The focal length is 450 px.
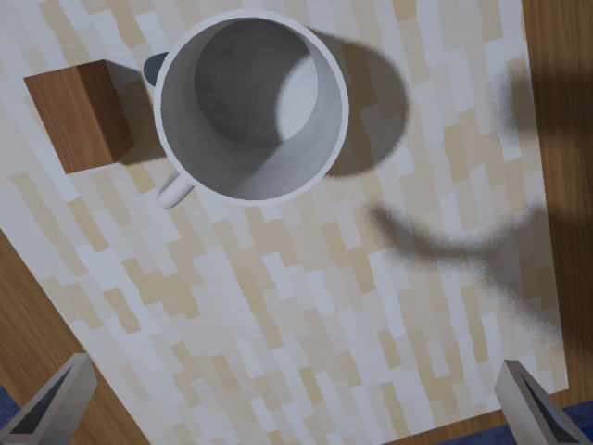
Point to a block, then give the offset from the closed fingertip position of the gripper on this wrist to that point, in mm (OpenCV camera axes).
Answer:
(82, 115), offset (-121, -98, 141)

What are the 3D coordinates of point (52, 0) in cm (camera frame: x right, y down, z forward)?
(-14.7, -13.3, 27.1)

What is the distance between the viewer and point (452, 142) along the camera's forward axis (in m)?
0.322

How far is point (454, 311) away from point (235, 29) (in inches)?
11.03

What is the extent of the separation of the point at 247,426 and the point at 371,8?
36.5 cm

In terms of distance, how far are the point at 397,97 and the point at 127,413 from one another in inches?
13.91

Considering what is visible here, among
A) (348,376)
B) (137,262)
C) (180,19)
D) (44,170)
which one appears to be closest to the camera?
(180,19)

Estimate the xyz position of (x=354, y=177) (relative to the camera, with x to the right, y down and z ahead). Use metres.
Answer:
(0.042, -0.033, 0.328)

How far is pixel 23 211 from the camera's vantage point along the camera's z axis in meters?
0.323

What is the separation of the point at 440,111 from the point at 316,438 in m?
0.318

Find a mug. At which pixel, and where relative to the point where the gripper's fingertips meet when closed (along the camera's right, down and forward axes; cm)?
(248,109), offset (-3.2, -11.2, 18.8)

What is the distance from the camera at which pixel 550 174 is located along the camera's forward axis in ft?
1.107

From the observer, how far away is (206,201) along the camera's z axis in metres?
0.329

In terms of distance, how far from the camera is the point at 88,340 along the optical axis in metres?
0.371

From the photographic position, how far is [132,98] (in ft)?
0.973

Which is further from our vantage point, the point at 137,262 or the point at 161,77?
the point at 137,262

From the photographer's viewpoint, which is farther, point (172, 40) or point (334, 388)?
point (334, 388)

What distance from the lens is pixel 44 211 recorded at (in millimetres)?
324

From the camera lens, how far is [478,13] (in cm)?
28.9
